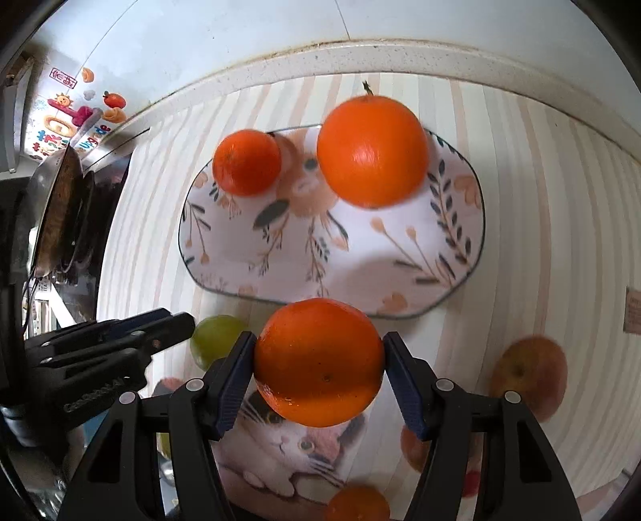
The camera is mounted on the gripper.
Q: From this vantage point, how far off is the cat-print plate at (x=289, y=449)?
A: 19.2 centimeters.
Q: What's farther from the viewpoint: the surface at (x=510, y=273) or the large orange at (x=373, y=152)?
A: The surface at (x=510, y=273).
Q: Work out how far the large orange at (x=373, y=152) is from the cat-print plate at (x=289, y=449).
A: 25.1 centimeters.
Q: how far away is the floral plate at (x=361, y=257) from the camera in this shot
A: 19.0 centimeters.
